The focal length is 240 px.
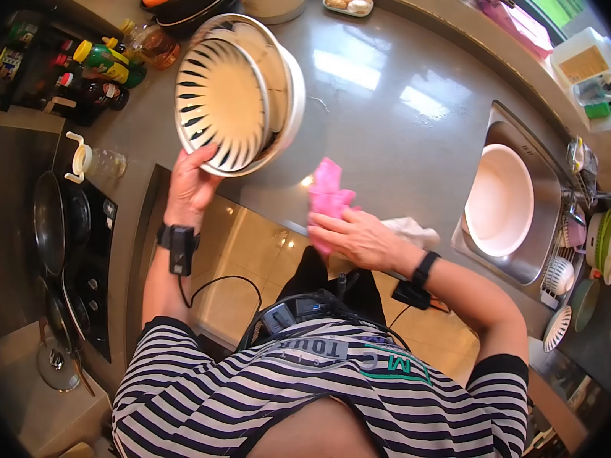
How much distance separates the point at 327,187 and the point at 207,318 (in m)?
1.358

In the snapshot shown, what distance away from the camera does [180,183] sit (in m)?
0.290

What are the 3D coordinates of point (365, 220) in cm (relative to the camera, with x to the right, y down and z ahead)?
(10.1, -1.3, 38.5)

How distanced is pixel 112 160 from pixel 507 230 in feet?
3.752

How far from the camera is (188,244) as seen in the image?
0.282m

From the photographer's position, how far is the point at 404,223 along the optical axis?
0.405 m

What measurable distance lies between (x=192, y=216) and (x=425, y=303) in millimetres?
395

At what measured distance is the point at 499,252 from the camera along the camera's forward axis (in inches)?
19.74

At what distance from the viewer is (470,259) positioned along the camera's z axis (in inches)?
17.29

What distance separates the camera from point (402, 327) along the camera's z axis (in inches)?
51.92

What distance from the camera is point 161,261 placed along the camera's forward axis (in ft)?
0.967

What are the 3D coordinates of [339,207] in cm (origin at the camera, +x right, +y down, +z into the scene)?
(5.9, -3.7, 40.3)

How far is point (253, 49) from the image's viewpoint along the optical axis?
205 millimetres

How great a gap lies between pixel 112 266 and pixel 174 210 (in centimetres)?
45.1

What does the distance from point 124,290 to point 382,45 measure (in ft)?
3.618

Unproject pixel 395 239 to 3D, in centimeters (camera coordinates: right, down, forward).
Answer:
(14.8, 1.8, 36.7)

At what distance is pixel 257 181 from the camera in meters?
0.444
